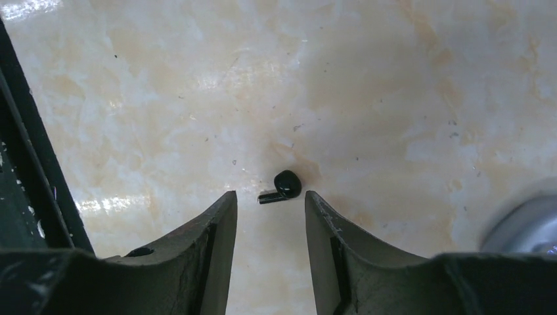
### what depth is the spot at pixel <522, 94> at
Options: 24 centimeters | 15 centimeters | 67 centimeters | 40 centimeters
15 centimeters

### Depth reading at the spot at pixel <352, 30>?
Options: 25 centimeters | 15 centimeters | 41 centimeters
15 centimeters

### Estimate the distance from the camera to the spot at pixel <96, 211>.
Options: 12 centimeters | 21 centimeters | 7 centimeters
21 centimeters

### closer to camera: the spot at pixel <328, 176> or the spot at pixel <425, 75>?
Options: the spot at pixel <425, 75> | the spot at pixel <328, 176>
the spot at pixel <425, 75>

